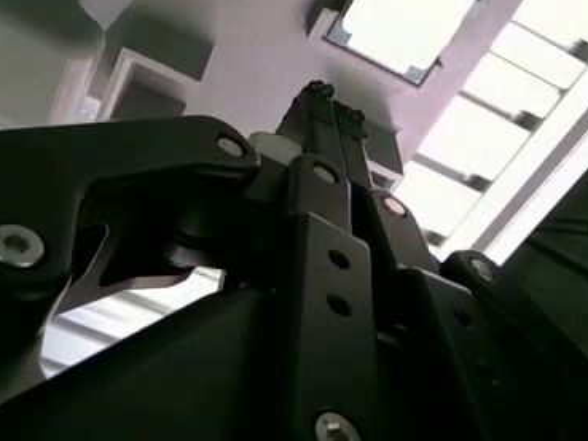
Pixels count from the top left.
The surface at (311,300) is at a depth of 3.2 inches.
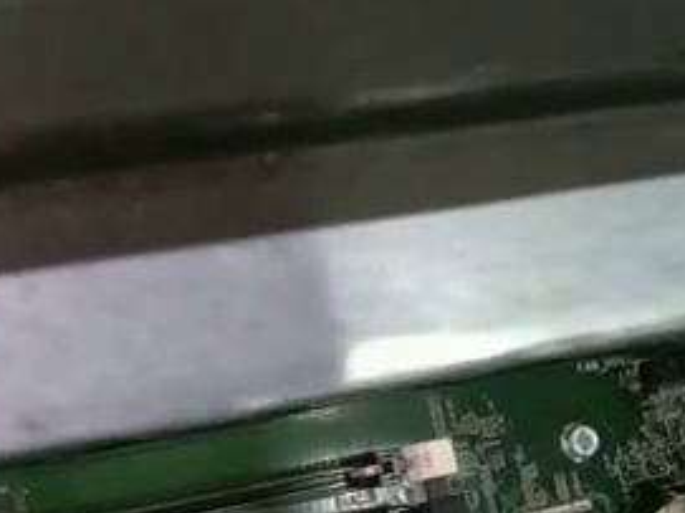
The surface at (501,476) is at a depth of 8.0 inches.
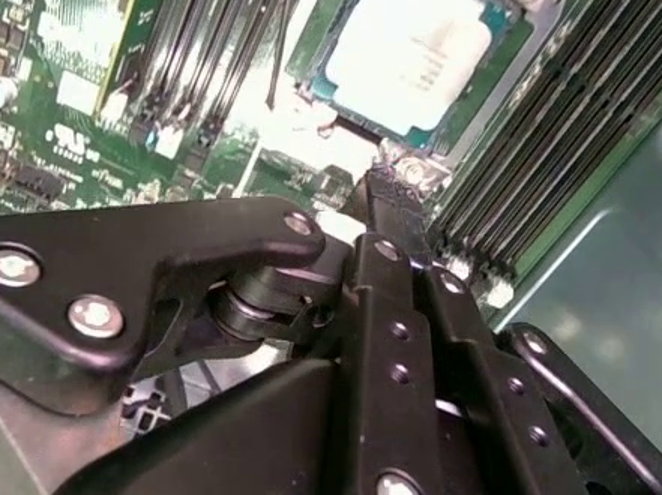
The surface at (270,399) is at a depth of 3.0 inches.
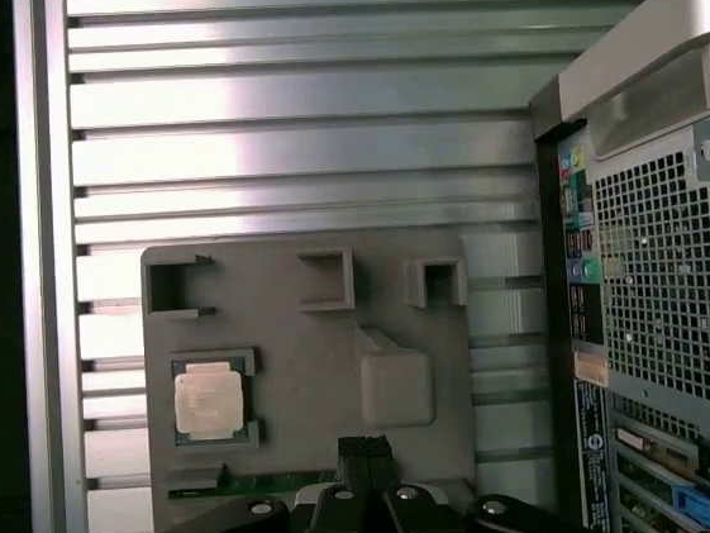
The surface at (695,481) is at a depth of 9.3 inches.
